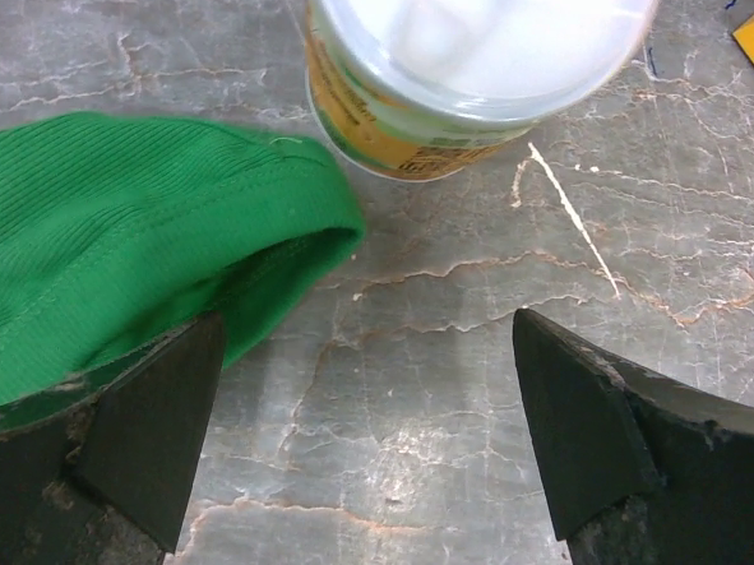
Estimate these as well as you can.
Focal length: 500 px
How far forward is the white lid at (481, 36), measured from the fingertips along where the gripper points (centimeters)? 1.8 centimeters
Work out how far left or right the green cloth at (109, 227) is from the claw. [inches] left: 2.5 inches
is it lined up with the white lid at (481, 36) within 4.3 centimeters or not no
